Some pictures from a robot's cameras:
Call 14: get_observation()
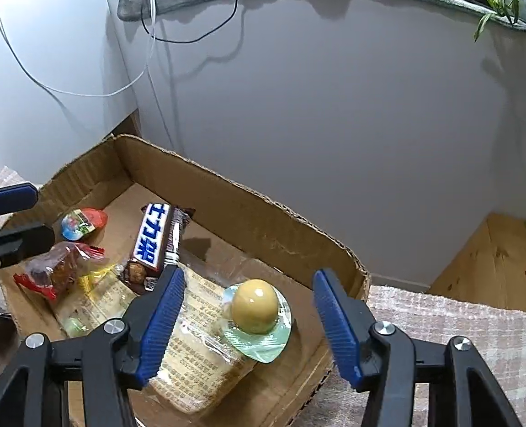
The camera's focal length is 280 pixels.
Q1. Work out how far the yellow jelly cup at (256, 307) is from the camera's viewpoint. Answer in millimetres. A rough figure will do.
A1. 140 mm.

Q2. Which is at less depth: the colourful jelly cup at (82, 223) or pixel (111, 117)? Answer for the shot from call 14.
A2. The colourful jelly cup at (82, 223).

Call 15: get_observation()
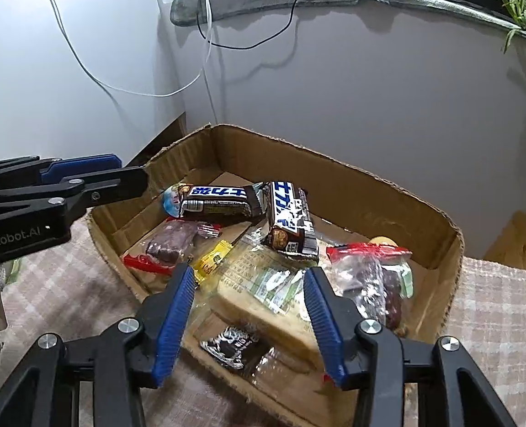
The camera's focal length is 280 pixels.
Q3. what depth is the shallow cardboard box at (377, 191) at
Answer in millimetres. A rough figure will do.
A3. 211 mm.

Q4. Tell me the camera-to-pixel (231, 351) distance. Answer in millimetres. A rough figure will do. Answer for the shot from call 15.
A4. 178 mm.

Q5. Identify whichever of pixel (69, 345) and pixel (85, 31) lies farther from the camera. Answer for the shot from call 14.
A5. Pixel (85, 31).

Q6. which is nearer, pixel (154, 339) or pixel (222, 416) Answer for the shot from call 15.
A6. Pixel (154, 339).

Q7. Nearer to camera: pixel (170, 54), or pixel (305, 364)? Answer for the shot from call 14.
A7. Pixel (305, 364).

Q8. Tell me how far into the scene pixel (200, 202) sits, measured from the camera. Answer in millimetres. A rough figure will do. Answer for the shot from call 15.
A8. 240 mm.

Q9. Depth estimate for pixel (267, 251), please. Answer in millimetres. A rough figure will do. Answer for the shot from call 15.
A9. 197 mm.

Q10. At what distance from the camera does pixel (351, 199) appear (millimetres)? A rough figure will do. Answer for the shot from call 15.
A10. 231 mm.

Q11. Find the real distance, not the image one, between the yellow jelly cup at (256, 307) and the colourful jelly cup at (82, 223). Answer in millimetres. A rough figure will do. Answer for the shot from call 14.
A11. 185 mm.

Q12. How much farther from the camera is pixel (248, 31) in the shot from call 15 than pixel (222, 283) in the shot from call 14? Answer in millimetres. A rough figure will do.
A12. 310 mm.

